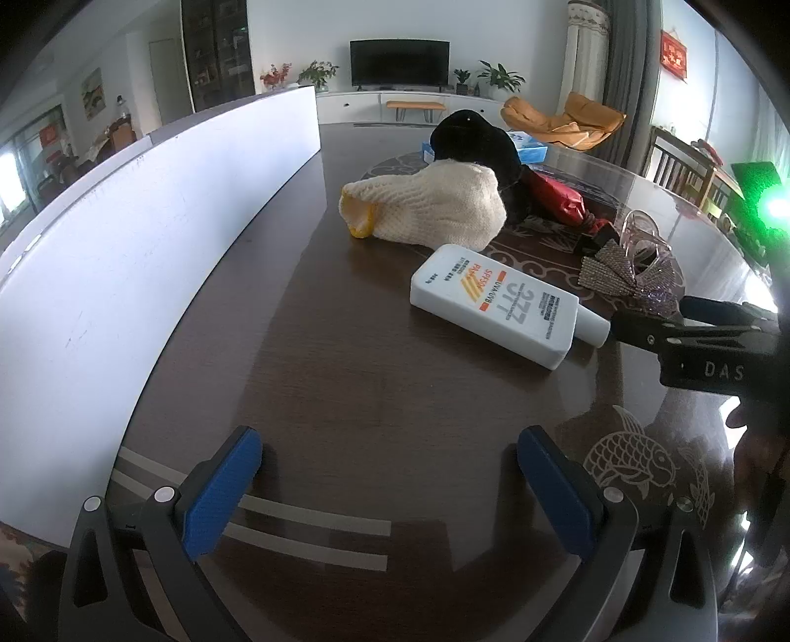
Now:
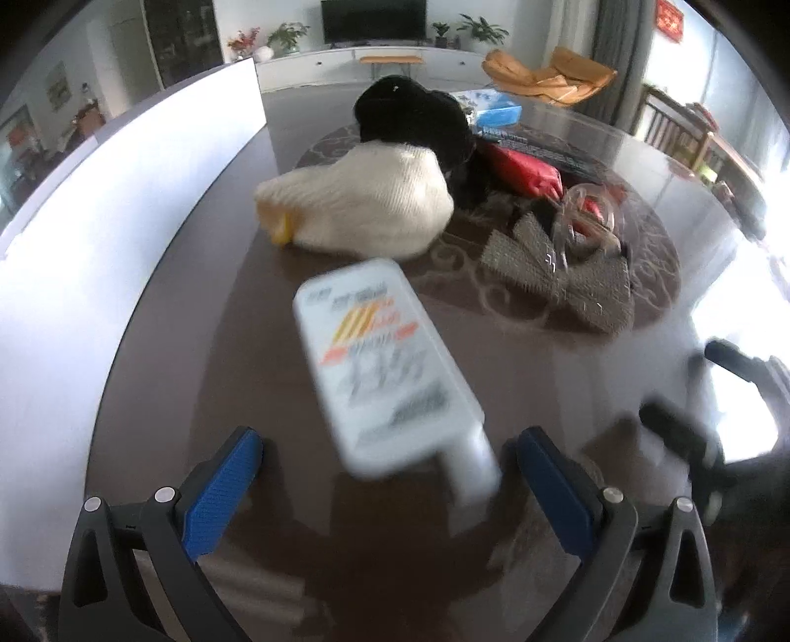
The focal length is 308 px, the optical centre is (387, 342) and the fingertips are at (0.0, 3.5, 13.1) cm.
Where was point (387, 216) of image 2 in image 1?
[463, 214]
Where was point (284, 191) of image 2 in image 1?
[373, 189]
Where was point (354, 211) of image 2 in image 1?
[436, 208]
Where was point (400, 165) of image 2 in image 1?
[473, 176]
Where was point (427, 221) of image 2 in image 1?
[491, 223]
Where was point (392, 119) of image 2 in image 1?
[465, 143]
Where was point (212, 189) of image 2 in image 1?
[273, 200]
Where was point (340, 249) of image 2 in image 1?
[418, 242]
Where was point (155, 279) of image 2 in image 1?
[213, 277]
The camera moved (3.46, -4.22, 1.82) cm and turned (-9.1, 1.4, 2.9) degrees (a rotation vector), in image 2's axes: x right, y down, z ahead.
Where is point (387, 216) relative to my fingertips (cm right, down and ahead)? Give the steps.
Same point in image 1: (463, 214)
Lens distortion: too large to triangulate
Depth by eye ≈ 12.8 cm
Right of the camera ≈ 0.0 cm
Down from the camera ≈ -5.6 cm
Offset = (right, down, depth) - fingertips = (0.0, -5.6, 12.8) - (0.0, 3.5, 13.1) = (0.0, -9.1, -0.3) cm
Between the fingers? no
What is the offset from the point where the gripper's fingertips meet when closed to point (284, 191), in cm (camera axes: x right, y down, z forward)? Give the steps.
Same point in image 1: (373, 189)
Lens distortion: too large to triangulate
Depth by eye ≈ 13.8 cm
Right of the camera ≈ -5.3 cm
Down from the camera ≈ -7.8 cm
Offset = (right, down, depth) - fingertips = (-5.3, -7.8, 13.8) - (0.0, 3.5, 13.1) = (-5.3, -11.3, 0.7) cm
Between the fingers? no
